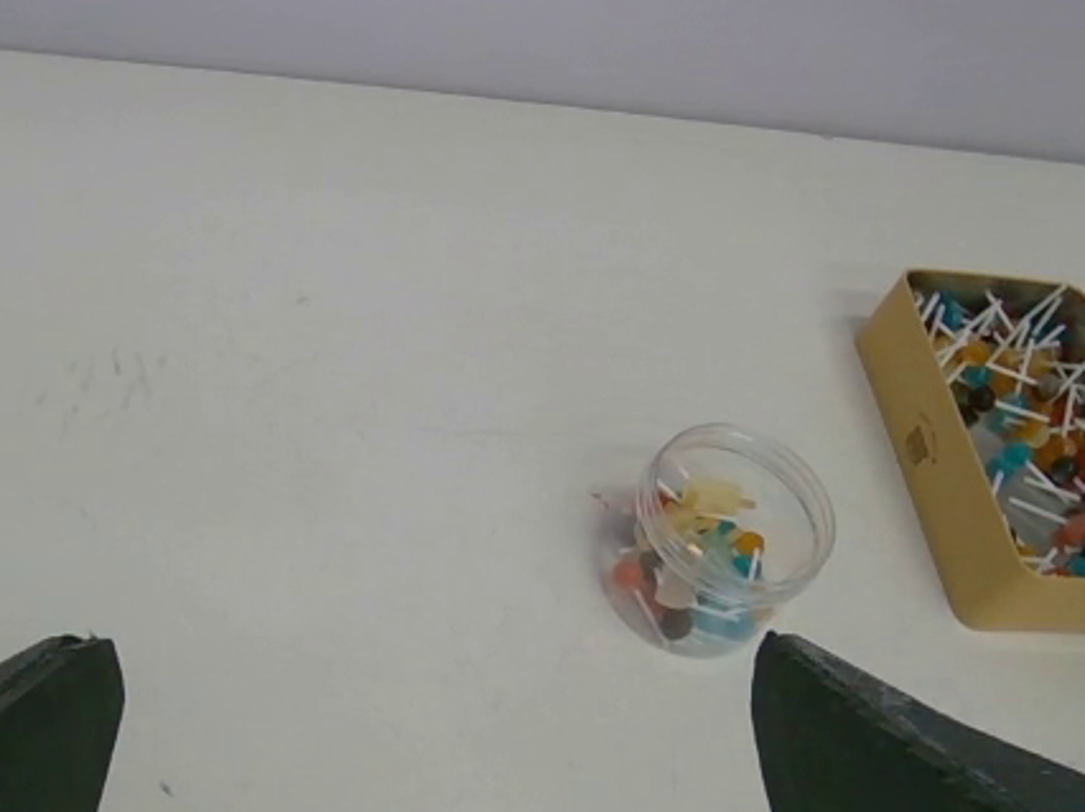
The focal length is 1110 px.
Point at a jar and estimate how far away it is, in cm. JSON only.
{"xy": [722, 551], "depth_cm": 46.4}
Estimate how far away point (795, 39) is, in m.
0.664
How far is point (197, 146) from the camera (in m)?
0.608
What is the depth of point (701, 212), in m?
0.656
